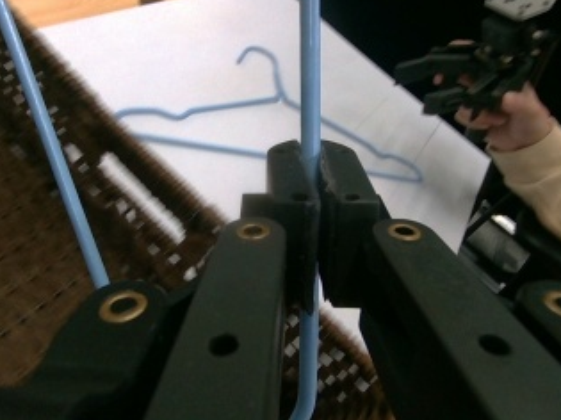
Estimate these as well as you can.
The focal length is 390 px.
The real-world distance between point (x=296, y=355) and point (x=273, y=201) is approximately 166 mm.
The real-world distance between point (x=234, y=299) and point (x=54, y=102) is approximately 241 mm.
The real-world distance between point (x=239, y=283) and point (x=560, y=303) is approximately 54 mm.
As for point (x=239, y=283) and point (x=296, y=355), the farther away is point (x=296, y=355).
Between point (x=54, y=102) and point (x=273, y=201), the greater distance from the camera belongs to point (x=54, y=102).
